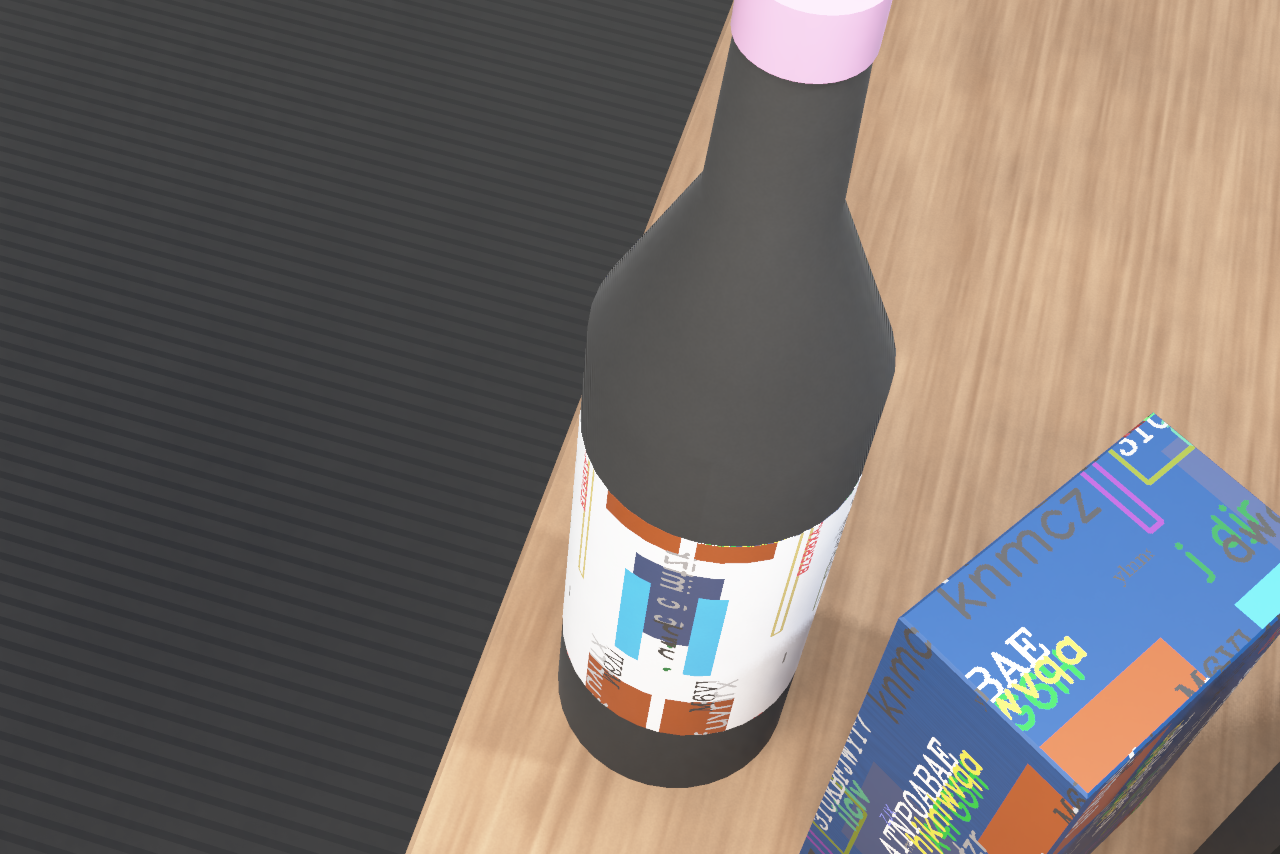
**Question:** Tell me the distance from the viewpoint to pixel column 624, row 670. [m] Reply in plain English.
**Answer:** The distance between the lens and pixel column 624, row 670 is 0.487 m.

**Question:** Tell me the distance from the viewpoint to the bottle located at column 727, row 414. [m] Reply in plain English.
**Answer:** The distance between the lens and the bottle located at column 727, row 414 is 0.383 m.

**Question:** Tell me the distance from the viewpoint to pixel column 618, row 308. [m] Reply in plain English.
**Answer:** The distance between the lens and pixel column 618, row 308 is 0.396 m.

